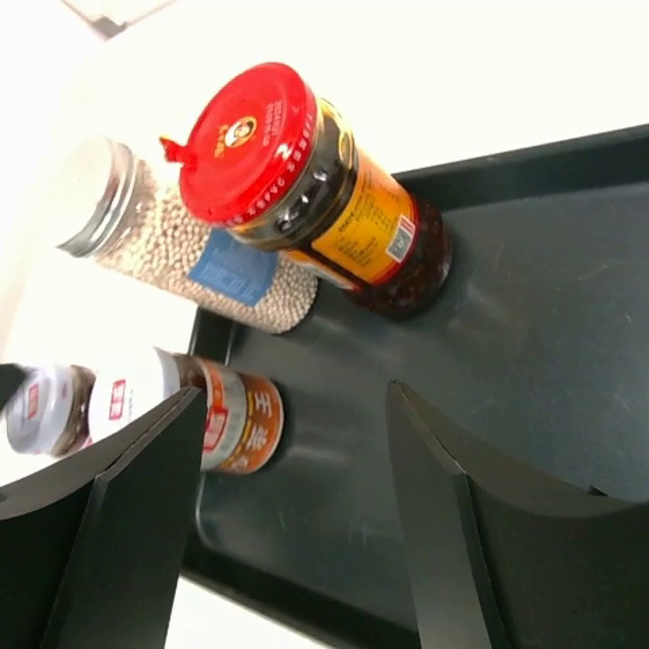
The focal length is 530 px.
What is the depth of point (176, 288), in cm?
27.6
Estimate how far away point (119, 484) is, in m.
0.08
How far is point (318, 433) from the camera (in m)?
0.31
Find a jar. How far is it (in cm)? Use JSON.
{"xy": [275, 172], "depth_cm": 18.2}
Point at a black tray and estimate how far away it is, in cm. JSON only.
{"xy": [578, 341], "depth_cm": 23.4}
